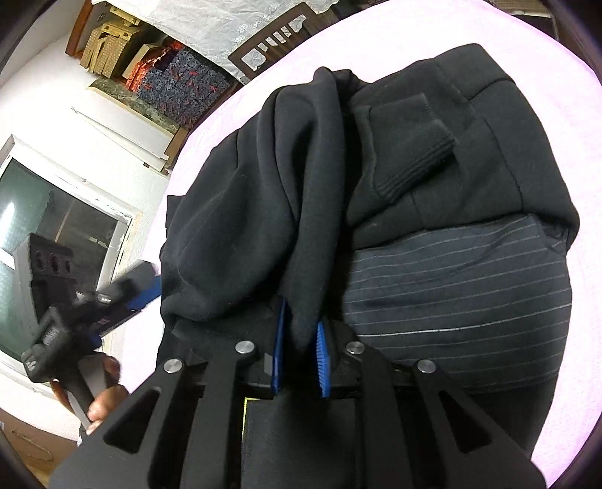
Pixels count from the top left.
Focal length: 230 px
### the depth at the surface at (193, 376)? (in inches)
2.6

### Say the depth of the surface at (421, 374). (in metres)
0.063

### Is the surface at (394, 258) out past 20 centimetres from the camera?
Nope

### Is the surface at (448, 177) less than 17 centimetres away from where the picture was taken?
Yep

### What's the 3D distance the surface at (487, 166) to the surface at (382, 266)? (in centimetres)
7.0

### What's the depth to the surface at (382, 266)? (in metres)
0.102

